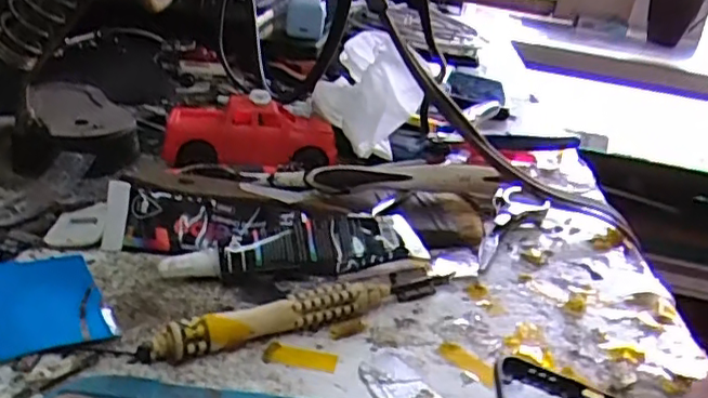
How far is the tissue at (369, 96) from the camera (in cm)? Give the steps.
Edge pixels: (388, 36), (329, 122)
True size parallel to the image plane ≈ 6.3 cm
Size in pixels = √((388 - 329)² + (122 - 36)²) = 104 px
Focal length ≈ 660 px
Distance = focal length × true size / size in pixels = 660 × 6.3 / 104 = 40.0 cm
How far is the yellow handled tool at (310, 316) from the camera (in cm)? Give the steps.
Edge pixels: (134, 356), (452, 274)
True size parallel to the image plane ≈ 12.6 cm
Size in pixels = √((452 - 134)² + (356 - 274)²) = 328 px
Distance = focal length × true size / size in pixels = 660 × 12.6 / 328 = 25.4 cm
